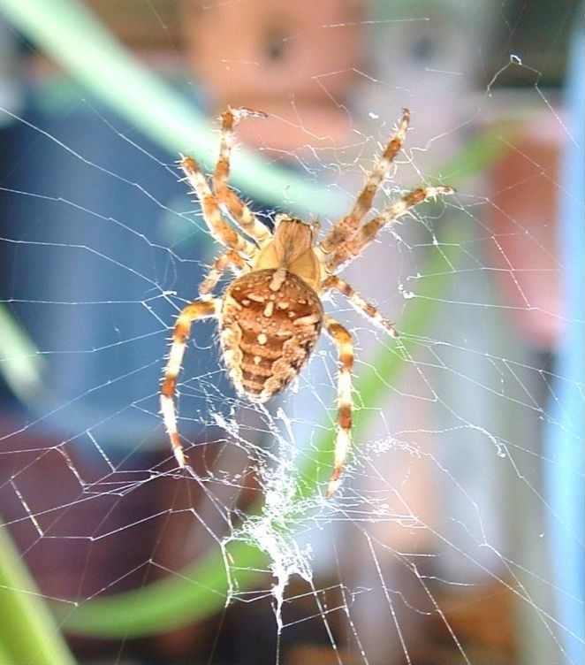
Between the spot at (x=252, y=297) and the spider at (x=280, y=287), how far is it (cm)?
0.3 centimetres.
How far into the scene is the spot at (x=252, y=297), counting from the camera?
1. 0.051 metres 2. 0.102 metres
2. 0.102 metres
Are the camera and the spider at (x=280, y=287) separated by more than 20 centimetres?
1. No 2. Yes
1. No
